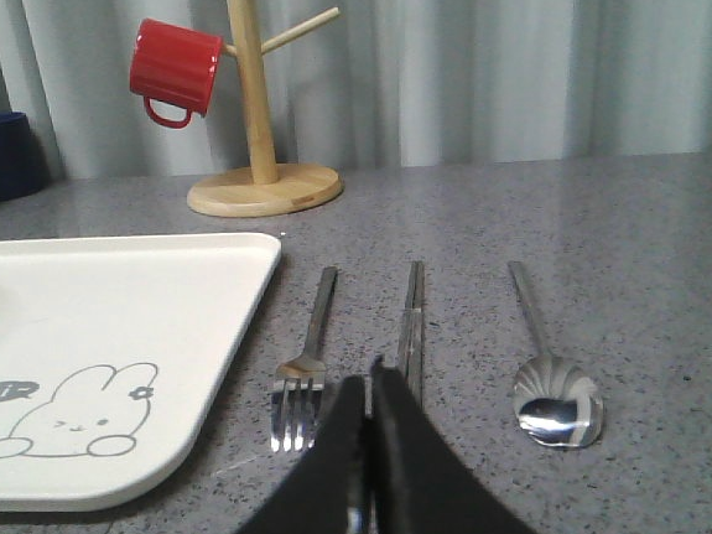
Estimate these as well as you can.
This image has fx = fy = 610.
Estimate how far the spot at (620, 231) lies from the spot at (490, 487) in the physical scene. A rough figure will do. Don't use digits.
Eleven inches
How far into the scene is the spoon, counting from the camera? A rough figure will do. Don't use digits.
Eleven inches
